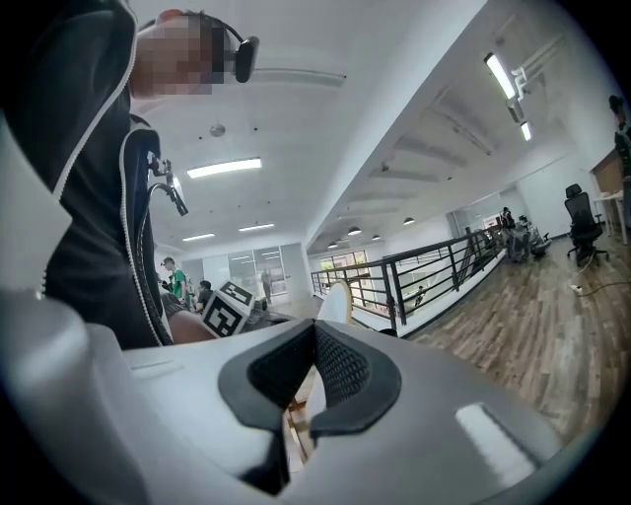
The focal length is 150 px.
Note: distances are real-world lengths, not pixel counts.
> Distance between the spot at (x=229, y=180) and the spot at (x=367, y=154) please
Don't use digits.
three hundred thirty-nine centimetres
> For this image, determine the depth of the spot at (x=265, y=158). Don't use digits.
two hundred ninety-two centimetres
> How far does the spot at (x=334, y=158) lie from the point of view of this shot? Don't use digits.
two hundred forty-one centimetres
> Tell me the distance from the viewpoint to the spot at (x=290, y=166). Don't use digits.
three hundred thirty-four centimetres
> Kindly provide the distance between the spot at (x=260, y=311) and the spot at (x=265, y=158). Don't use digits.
three hundred fifty-one centimetres
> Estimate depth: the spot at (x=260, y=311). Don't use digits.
twenty-five centimetres
